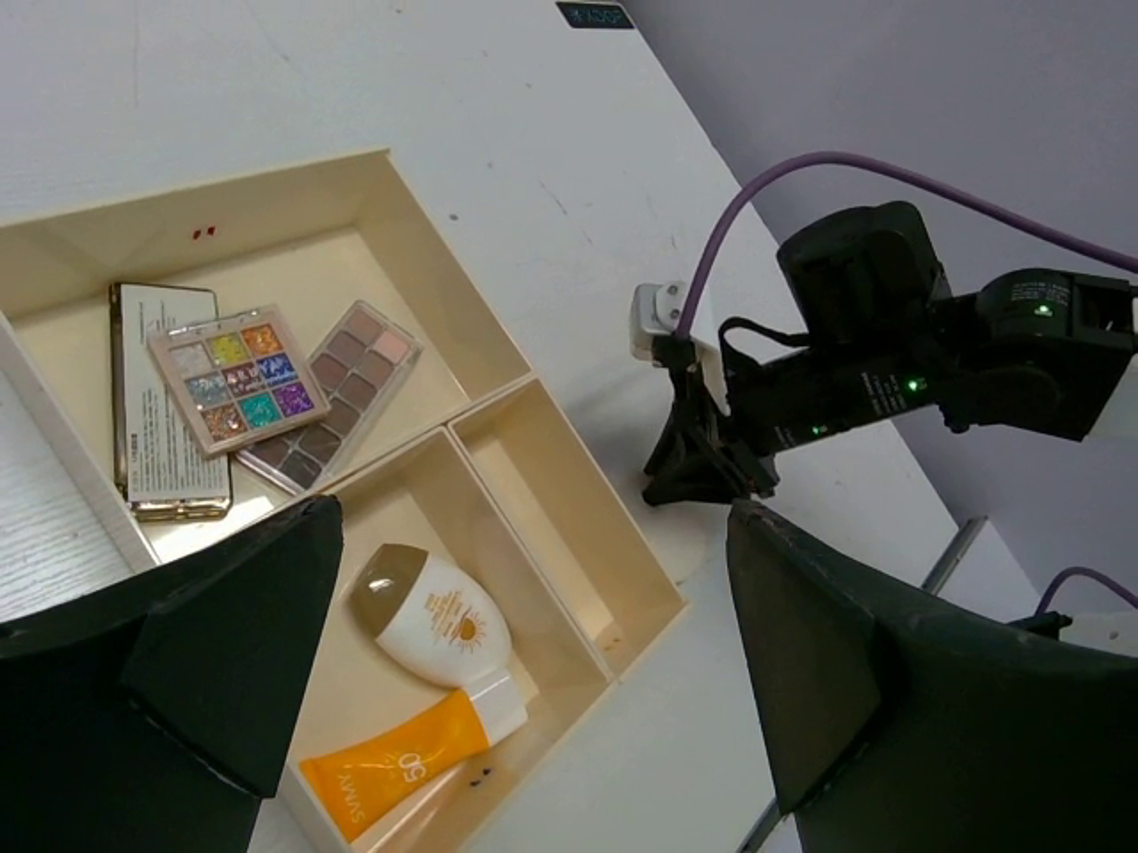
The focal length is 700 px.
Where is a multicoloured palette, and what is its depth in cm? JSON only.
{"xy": [239, 377], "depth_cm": 37.3}
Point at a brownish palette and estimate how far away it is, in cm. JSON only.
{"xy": [365, 356], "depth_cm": 43.2}
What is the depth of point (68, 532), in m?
0.32
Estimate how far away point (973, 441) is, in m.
0.76
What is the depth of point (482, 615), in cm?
39.2
